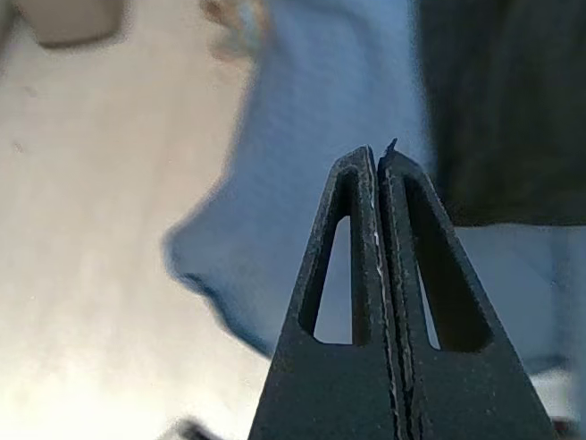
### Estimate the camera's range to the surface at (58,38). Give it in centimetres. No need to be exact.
120 cm from the camera.

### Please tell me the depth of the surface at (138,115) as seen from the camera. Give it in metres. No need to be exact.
It's roughly 1.12 m from the lens.

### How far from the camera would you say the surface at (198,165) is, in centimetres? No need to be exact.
Roughly 105 cm.

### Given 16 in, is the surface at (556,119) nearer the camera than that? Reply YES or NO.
YES.

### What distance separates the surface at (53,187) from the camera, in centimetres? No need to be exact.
The surface at (53,187) sits about 107 cm away.

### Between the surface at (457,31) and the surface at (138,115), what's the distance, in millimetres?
It comes to 892 mm.

